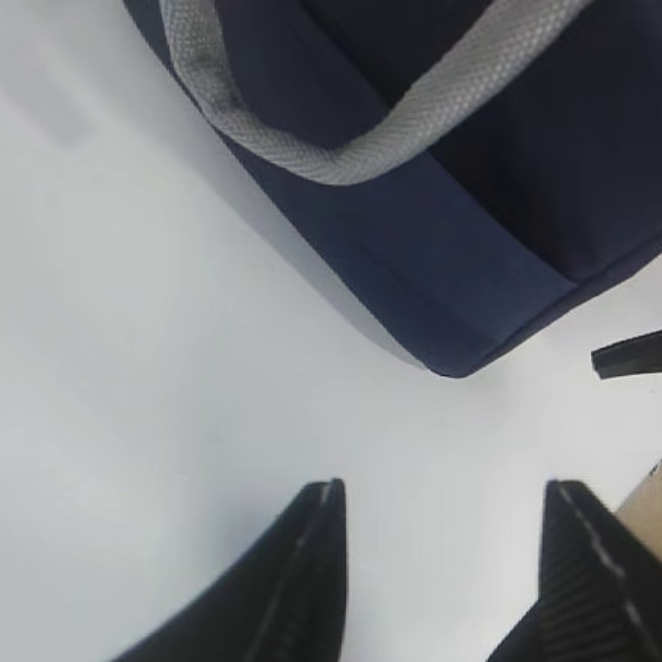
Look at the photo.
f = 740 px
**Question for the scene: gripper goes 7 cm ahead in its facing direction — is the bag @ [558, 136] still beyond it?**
Yes

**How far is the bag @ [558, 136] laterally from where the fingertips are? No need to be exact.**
3 cm right

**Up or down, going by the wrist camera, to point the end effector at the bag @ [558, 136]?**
Up

